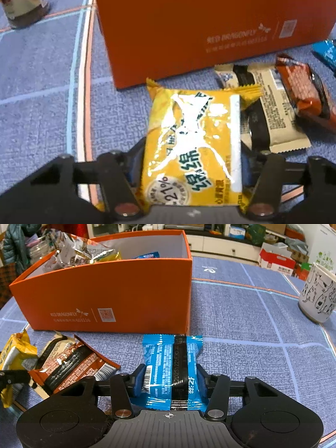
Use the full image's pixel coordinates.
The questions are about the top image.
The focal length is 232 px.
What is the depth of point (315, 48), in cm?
26.0
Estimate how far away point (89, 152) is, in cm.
16.5
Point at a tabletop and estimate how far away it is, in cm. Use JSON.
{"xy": [18, 103], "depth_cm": 18.8}
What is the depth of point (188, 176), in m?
0.109
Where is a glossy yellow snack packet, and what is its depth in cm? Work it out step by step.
Pixel: (193, 149)
Edge pixels: (146, 141), (240, 150)
Size in the image = √((240 - 146)² + (150 - 141)²) = 94 px
Physical size ≈ 5.1 cm
Distance from the camera = focal length · physical size / size in the image = 232 · 5.1 / 94 = 12.6 cm
